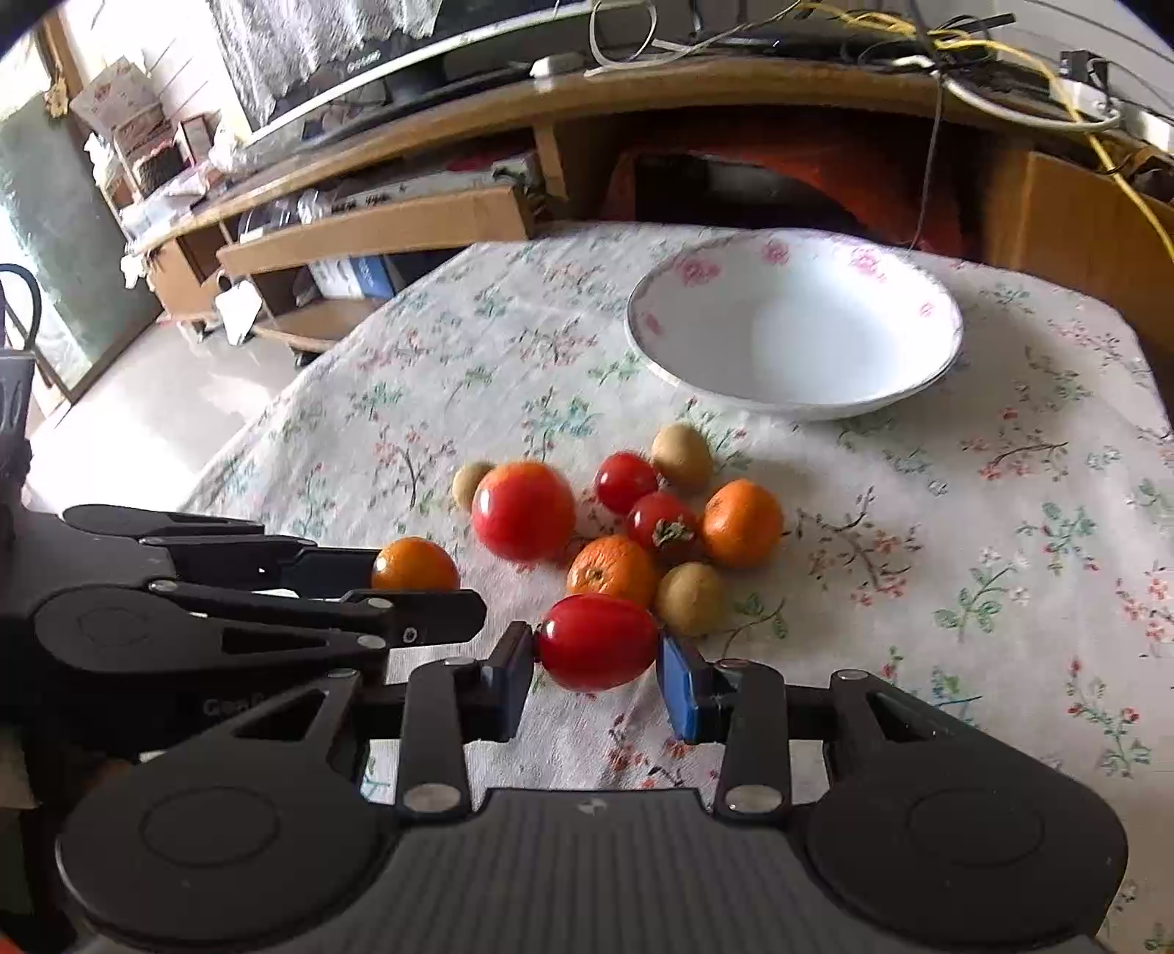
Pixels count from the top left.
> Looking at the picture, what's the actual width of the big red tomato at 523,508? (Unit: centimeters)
4.2cm
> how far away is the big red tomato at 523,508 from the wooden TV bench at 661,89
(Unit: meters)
0.344m
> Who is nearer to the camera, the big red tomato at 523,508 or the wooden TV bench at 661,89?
The big red tomato
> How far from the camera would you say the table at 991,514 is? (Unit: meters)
0.185m
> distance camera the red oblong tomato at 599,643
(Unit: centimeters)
12.9cm
